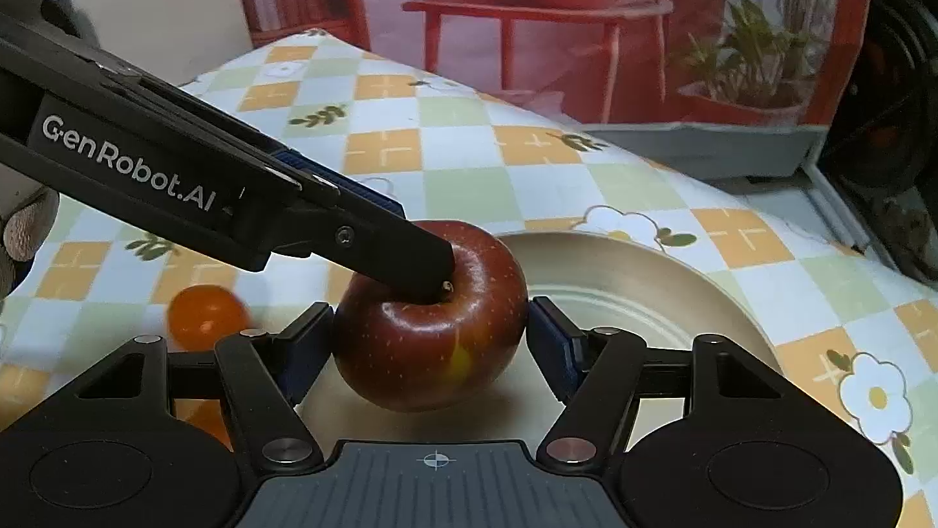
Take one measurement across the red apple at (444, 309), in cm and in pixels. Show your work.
True size ≈ 6.3 cm
Edges: (352, 388), (511, 254)
Size in the image = √((511 - 352)² + (388 - 254)²) = 208 px
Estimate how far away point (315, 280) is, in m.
0.25
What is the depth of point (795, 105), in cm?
80.9
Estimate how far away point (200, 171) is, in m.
0.08
